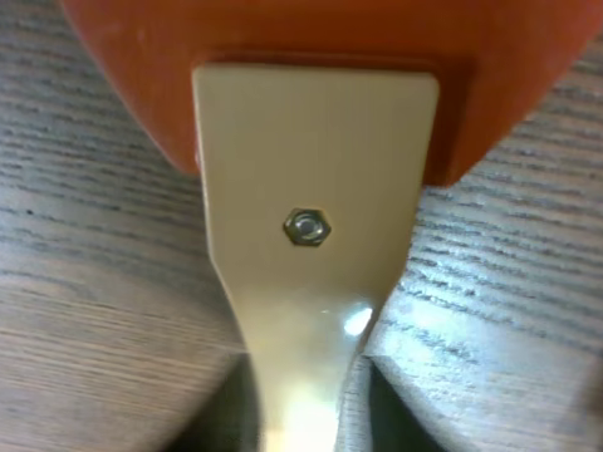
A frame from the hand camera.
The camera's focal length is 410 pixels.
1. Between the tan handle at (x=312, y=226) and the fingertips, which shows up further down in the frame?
The fingertips
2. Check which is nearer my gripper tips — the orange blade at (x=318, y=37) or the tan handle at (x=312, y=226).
The tan handle
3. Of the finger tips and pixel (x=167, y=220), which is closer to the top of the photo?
Pixel (x=167, y=220)
